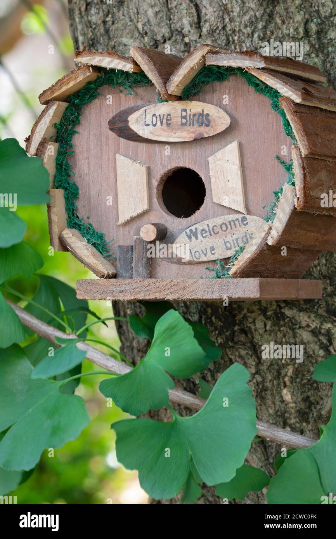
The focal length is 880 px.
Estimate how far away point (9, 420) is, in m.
0.496
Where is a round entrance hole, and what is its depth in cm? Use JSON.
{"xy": [182, 192], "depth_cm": 60.9}
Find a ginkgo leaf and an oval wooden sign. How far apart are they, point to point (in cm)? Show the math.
Ginkgo leaf: at (192, 439), depth ≈ 47.9 cm
Oval wooden sign: at (170, 121), depth ≈ 53.5 cm
Difference in the image plane ≈ 18.3 cm
Depth difference = 53.5 - 47.9 = 5.6 cm
Distance = √(difference in the image plane² + depth difference²) = √(18.3² + 5.6²) = 19.1 cm
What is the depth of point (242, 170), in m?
0.519
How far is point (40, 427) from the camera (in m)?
0.481
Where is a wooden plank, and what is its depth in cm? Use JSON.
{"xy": [199, 289], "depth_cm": 50.3}
